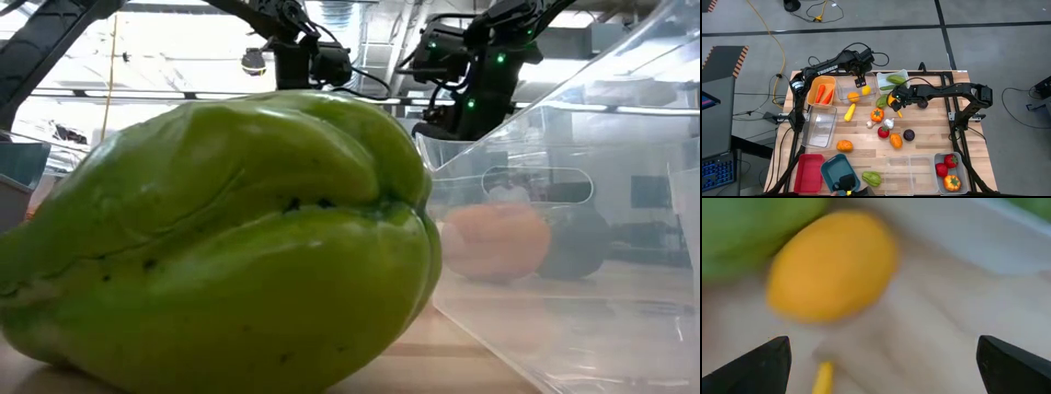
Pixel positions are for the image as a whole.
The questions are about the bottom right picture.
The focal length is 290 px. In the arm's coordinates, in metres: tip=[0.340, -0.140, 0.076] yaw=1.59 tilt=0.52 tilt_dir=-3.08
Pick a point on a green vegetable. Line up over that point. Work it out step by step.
Green vegetable: pixel (726, 214)
Spot straight below the gripper: (877, 348)
Error right in the image ≈ -0.075 m
Error up in the image ≈ 0.063 m
Image right, in the arm's axes = (cos(yaw), sin(yaw)) = (cos(1.59), sin(1.59)) = (-0.019, 1.000)
Image up, in the arm's axes = (-sin(yaw), cos(yaw)) = (-1.000, -0.019)
Move = error right × image right + error up × image up = -0.075 × (-0.019, 1.000) + 0.063 × (-1.000, -0.019) = (-0.062, -0.076) m
New position = tip + move = (0.340, -0.140) + (-0.062, -0.076) = (0.278, -0.216) m
Length of the move = √((-0.062)² + (-0.076)²) = 0.098 m
Lined up before the move (within 0.02 m)? 0.098 ≥ 0.02, so no
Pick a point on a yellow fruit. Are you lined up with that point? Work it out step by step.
Yellow fruit: pixel (832, 265)
Spot straight below the gripper: (877, 348)
Error right in the image ≈ -0.025 m
Error up in the image ≈ 0.041 m
Image right, in the arm's axes = (cos(yaw), sin(yaw)) = (cos(1.59), sin(1.59)) = (-0.019, 1.000)
Image up, in the arm's axes = (-sin(yaw), cos(yaw)) = (-1.000, -0.019)
Move = error right × image right + error up × image up = -0.025 × (-0.019, 1.000) + 0.041 × (-1.000, -0.019) = (-0.041, -0.026) m
New position = tip + move = (0.340, -0.140) + (-0.041, -0.026) = (0.299, -0.166) m
Length of the move = √((-0.041)² + (-0.026)²) = 0.049 m
Lined up (within 0.02 m)? 0.049 ≥ 0.02, so no
